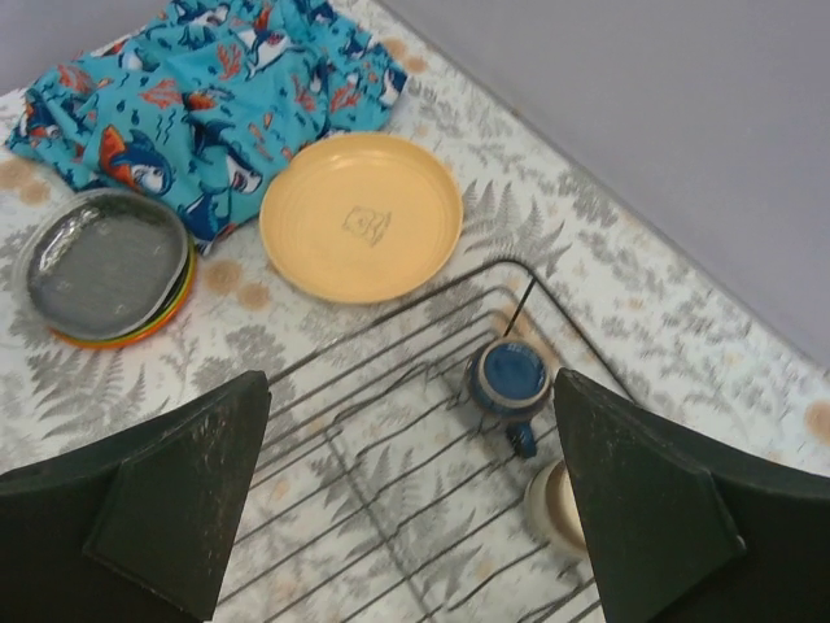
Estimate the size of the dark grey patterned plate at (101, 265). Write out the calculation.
True size ≈ 14.3 cm
Edges: (61, 331), (141, 196)
Size in the image = √((141 - 61)² + (331 - 196)²) = 157 px
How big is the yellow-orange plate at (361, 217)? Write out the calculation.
True size ≈ 19.9 cm
Edges: (260, 218), (462, 218)
Size in the image = 462 - 260 = 202 px
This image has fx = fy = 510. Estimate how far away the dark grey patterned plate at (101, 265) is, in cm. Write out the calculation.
Depth = focal length × true size / size in the image = 510 × 14.3 / 157 = 46.5 cm
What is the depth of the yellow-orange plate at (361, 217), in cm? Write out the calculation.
Depth = focal length × true size / size in the image = 510 × 19.9 / 202 = 50.2 cm
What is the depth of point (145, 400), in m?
0.454
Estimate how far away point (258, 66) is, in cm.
54.9
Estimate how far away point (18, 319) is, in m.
0.484
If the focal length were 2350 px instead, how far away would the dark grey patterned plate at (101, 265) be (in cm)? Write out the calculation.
Depth = focal length × true size / size in the image = 2350 × 14.3 / 157 = 214.0 cm
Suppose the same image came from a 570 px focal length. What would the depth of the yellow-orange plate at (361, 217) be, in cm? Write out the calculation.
Depth = focal length × true size / size in the image = 570 × 19.9 / 202 = 56.2 cm
